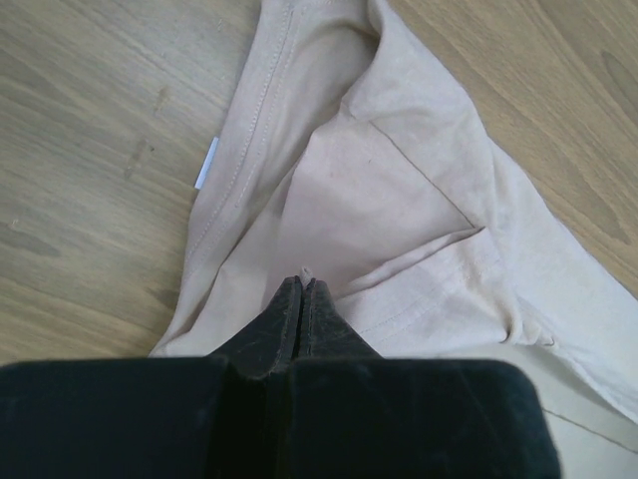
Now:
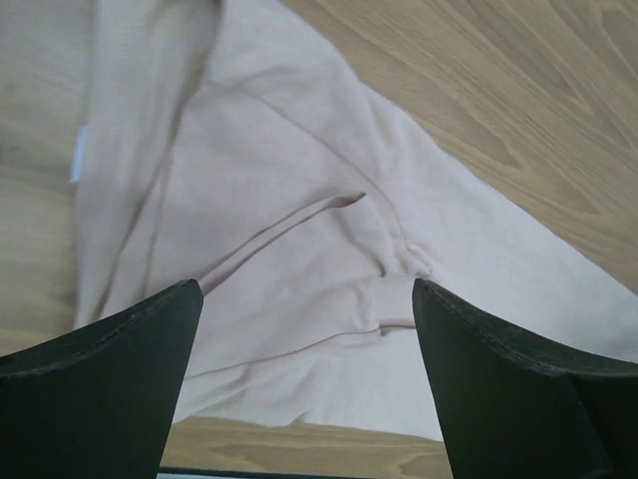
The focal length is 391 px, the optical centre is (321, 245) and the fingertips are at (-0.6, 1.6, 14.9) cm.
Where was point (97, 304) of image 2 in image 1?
[194, 309]
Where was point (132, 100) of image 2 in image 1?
[266, 119]
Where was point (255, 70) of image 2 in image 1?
[392, 108]
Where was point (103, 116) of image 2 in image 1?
[236, 130]
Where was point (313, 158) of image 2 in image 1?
[426, 202]
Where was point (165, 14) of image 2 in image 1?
[314, 43]
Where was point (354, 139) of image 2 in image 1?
[470, 190]
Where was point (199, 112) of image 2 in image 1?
[328, 140]
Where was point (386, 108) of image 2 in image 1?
[506, 164]
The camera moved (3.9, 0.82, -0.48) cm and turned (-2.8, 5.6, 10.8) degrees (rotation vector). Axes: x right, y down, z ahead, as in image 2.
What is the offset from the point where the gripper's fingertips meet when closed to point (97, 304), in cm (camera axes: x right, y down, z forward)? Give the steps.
Same point in image 1: (194, 309)
Lens distortion: small
Without the rotation = (194, 309) rotated by (2.8, -5.6, -10.8) degrees = (165, 318)
Parallax in x = 165 - 97 = 68 px
Pixels from centre = 165 - 321 = -156 px
Depth = (focal length · move right - pixels from centre · move ahead) / parallax = (391 · 3.9 - (-156) · (-0.48)) / 68 = (1524.9 - 74.88) / 68 = 1450.02 / 68 = 21.3 cm
Right of the camera ≈ -12.4 cm
Down from the camera ≈ 3.3 cm
From the fingertips = (right, down, depth) - fingertips = (-12.4, 3.3, 21.3) - (-0.6, 1.6, 14.9) = (-11.8, 1.7, 6.4) cm
Would the fingertips close on that exact spot? no
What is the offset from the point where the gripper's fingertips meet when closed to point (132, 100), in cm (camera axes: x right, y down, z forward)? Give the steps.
Same point in image 1: (266, 119)
Lens distortion: small
Without the rotation = (266, 119) rotated by (2.8, -5.6, -10.8) degrees = (200, 111)
Parallax in x = 200 - 132 = 68 px
Pixels from centre = 200 - 321 = -121 px
Depth = (focal length · move right - pixels from centre · move ahead) / parallax = (391 · 3.9 - (-121) · (-0.48)) / 68 = (1524.9 - 58.08) / 68 = 1466.82 / 68 = 21.6 cm
Right of the camera = (x - centre x) · depth / focal length = (132 - 321) · 21.6 / 391 = -10.4 cm
Down from the camera = (y - centre y) · depth / focal length = (100 - 245) · 21.6 / 391 = -8.0 cm
From the fingertips = (right, down, depth) - fingertips = (-10.4, -8.0, 21.6) - (-0.6, 1.6, 14.9) = (-9.8, -9.6, 6.7) cm
Would the fingertips close on that exact spot? no
